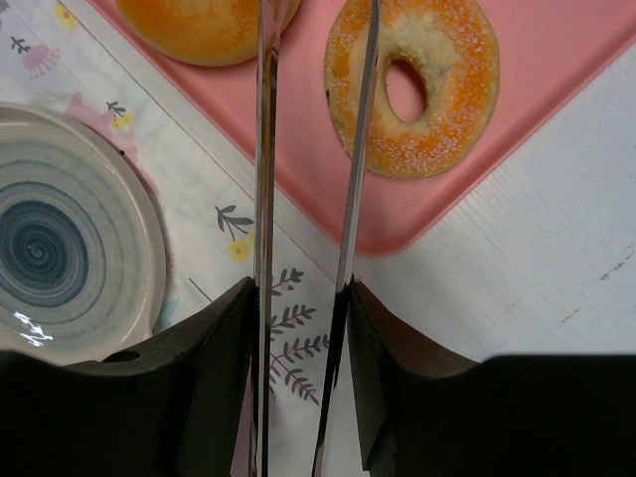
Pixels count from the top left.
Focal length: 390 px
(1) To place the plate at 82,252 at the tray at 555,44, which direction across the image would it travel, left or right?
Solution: right
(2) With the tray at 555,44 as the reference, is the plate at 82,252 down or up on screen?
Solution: down
